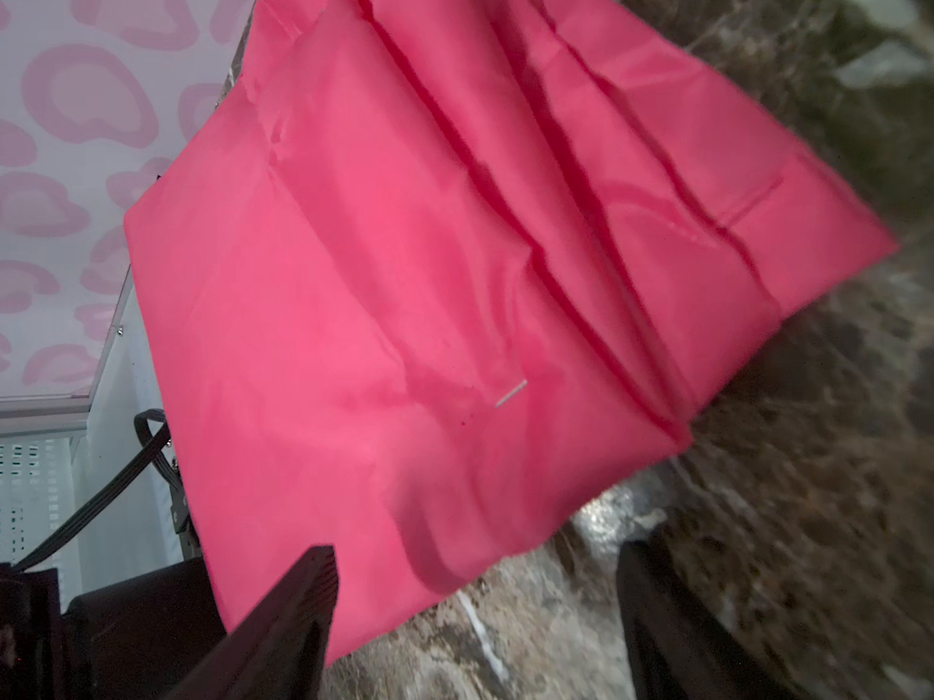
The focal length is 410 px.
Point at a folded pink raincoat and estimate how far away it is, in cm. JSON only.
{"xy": [426, 256], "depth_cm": 10.5}
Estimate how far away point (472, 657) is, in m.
0.133
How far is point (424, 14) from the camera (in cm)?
11.9
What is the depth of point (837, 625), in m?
0.080
